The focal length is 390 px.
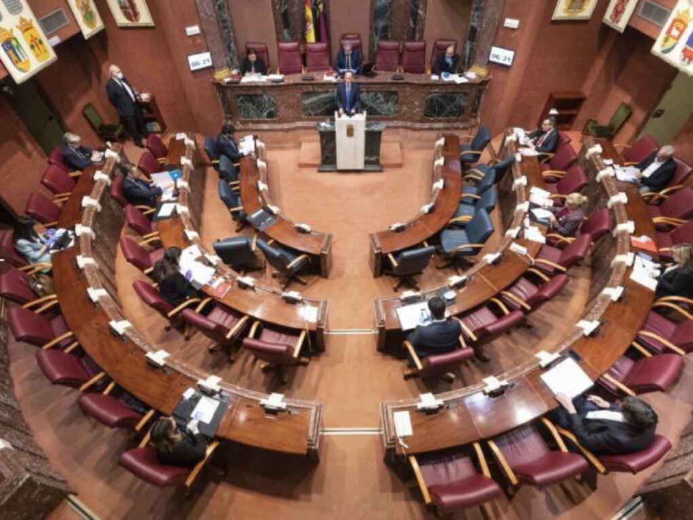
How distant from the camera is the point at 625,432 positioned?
10.8ft

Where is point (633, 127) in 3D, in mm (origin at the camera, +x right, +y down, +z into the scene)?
(5780, -2668, 7877)

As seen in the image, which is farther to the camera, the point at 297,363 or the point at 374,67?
the point at 374,67

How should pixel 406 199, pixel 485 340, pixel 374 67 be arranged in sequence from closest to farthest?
pixel 485 340 → pixel 406 199 → pixel 374 67

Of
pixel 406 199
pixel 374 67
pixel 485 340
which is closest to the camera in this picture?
pixel 485 340

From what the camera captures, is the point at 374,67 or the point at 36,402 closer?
the point at 36,402

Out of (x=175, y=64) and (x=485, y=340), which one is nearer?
(x=485, y=340)

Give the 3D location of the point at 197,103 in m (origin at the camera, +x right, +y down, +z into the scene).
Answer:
(-3.22, -3.38, 8.43)

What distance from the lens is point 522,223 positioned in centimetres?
549

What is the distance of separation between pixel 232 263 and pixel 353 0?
7.01 metres

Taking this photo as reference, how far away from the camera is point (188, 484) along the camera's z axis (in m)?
3.34

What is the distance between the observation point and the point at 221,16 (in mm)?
7519

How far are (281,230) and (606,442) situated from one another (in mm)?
4454

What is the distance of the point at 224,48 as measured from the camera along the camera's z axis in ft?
25.8

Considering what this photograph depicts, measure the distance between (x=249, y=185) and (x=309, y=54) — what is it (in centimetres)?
436

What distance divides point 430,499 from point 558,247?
3990mm

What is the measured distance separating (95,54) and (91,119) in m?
1.31

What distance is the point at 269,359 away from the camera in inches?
169

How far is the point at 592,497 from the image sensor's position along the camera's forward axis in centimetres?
386

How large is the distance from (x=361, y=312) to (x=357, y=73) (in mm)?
5587

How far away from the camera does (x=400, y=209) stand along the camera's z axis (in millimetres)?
7156

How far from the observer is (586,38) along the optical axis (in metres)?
7.66

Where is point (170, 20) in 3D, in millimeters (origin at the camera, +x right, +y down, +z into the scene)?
(-3288, -4469, 7269)
